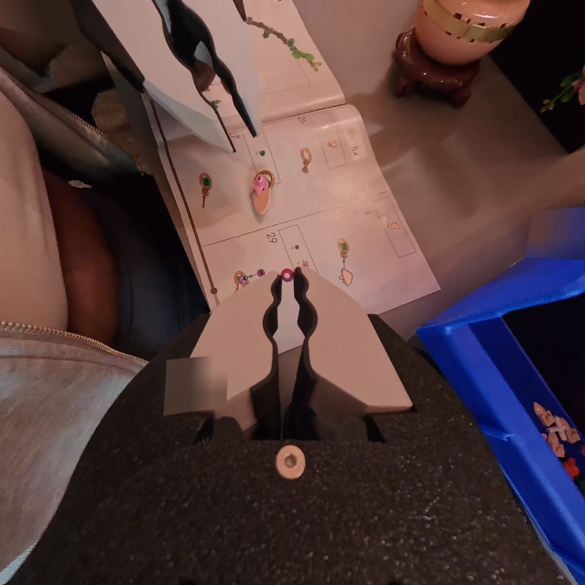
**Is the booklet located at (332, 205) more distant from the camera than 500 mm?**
no

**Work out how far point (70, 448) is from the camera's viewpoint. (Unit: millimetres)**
142 mm

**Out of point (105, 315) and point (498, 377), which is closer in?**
point (498, 377)

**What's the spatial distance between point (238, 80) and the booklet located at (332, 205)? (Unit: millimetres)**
105 mm

